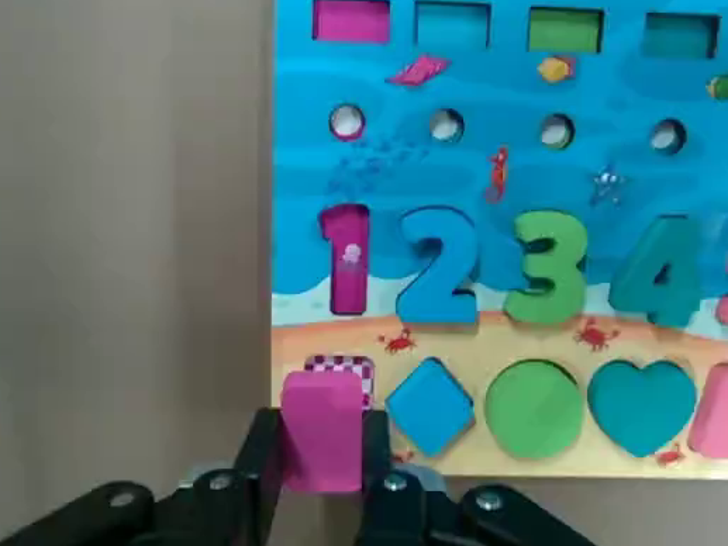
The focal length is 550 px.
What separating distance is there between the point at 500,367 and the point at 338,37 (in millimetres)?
135

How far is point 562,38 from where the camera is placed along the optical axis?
0.634ft

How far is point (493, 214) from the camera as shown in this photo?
19.9 cm

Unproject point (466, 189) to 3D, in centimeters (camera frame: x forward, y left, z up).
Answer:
(19.8, -3.7, 3.0)

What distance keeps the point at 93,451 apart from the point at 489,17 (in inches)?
8.56

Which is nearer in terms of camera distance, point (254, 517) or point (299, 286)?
point (254, 517)

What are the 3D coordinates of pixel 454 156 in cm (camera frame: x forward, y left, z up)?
(19.5, -3.2, 4.2)

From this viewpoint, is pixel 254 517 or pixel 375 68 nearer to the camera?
pixel 254 517

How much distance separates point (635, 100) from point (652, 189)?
33 mm

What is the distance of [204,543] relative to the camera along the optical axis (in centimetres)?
8.3

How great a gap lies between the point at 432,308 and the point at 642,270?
0.077 meters

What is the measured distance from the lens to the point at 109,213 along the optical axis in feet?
0.642

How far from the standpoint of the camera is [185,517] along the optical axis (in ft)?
0.319

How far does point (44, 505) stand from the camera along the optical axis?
21.1cm

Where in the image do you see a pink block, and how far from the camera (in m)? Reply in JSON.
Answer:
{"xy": [318, 429], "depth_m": 0.150}

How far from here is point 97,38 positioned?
18.6cm

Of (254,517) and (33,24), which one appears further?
(33,24)

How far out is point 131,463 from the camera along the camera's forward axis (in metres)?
0.210
